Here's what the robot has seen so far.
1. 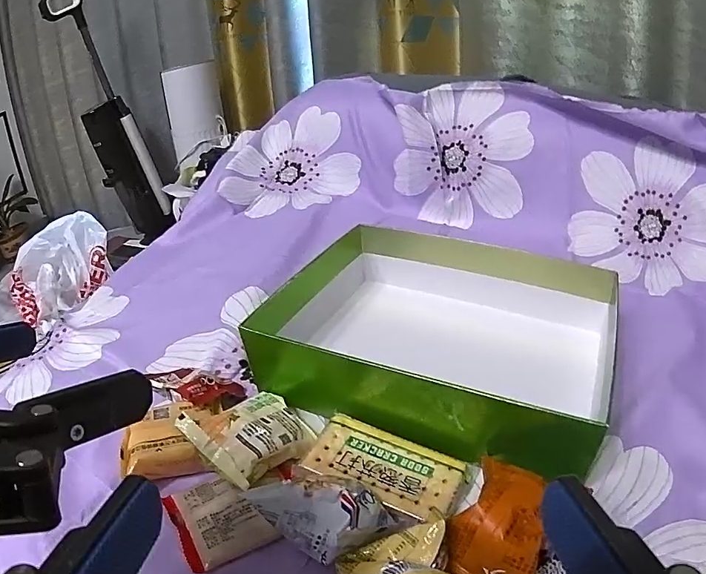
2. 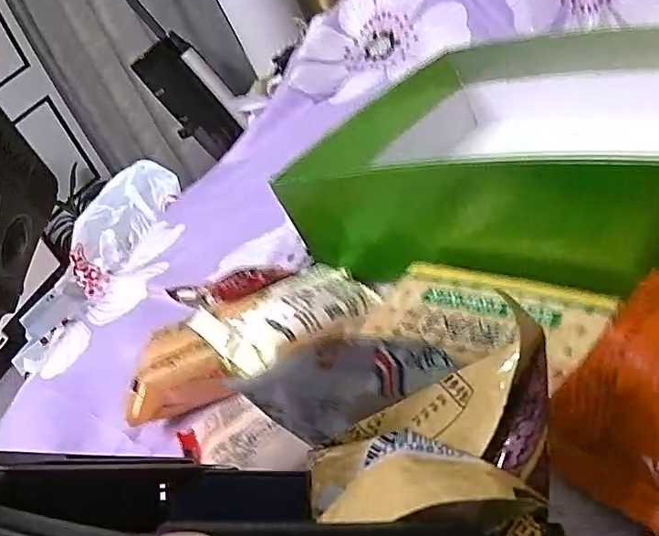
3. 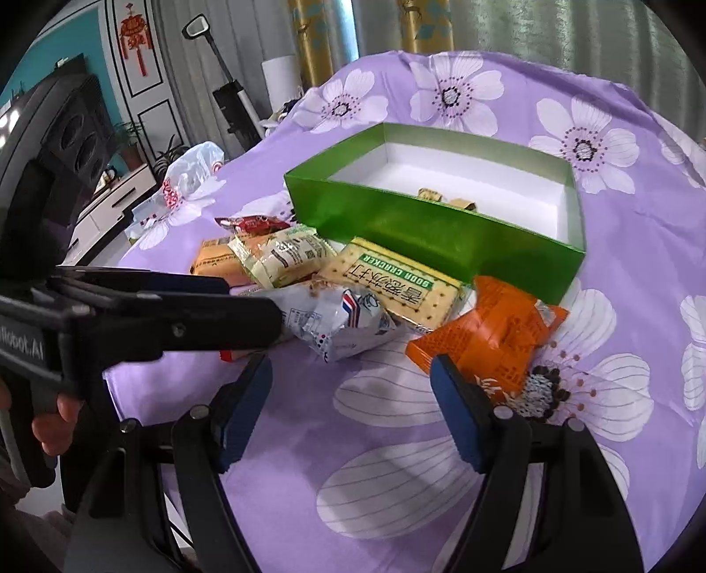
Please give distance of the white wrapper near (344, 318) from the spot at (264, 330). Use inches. 2.4 inches
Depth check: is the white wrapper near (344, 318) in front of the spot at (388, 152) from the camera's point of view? yes
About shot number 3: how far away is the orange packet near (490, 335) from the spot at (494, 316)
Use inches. 0.4 inches
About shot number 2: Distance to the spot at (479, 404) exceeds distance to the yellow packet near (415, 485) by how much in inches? 0.8 inches
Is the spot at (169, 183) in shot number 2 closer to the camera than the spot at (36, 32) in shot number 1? yes
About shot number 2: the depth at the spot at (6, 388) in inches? 73.6 inches
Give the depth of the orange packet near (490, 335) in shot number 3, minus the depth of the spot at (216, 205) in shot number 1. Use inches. -22.5 inches
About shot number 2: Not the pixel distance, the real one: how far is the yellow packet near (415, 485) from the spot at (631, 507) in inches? 3.2 inches
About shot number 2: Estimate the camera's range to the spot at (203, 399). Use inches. 11.3 inches
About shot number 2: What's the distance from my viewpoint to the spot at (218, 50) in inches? 63.6 inches
